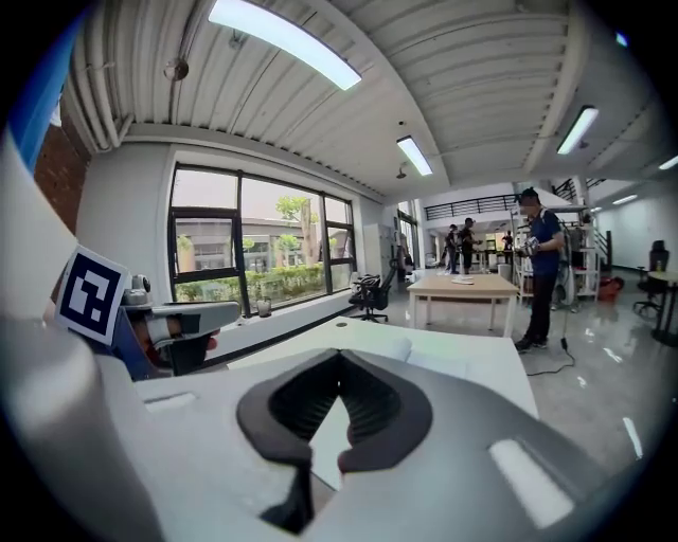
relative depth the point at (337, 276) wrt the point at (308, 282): 0.6 meters
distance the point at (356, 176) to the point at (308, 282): 2.5 meters
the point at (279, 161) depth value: 2.1 meters
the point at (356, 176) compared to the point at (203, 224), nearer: the point at (203, 224)
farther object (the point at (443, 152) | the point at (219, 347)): the point at (443, 152)
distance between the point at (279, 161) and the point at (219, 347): 2.7 meters
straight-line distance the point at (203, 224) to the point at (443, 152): 3.7 meters
